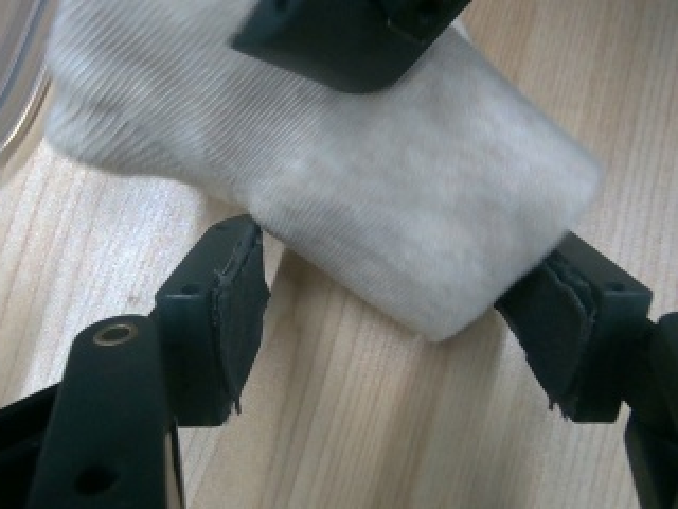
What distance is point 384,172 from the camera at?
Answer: 7.7 cm
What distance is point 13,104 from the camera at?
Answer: 12.0 cm
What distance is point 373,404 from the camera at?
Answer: 10.8 cm
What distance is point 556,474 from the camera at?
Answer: 10.4 cm
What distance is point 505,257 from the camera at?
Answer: 7.9 cm
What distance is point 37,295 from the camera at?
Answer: 11.4 cm
